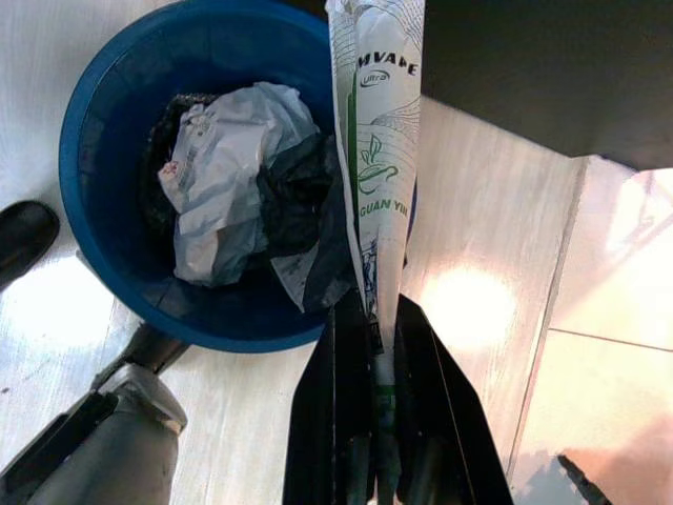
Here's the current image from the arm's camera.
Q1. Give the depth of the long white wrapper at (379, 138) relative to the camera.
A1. 100 millimeters

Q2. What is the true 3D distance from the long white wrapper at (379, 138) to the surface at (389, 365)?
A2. 51 millimeters

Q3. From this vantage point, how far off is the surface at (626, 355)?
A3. 843 millimeters

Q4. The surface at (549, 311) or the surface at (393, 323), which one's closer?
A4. the surface at (393, 323)

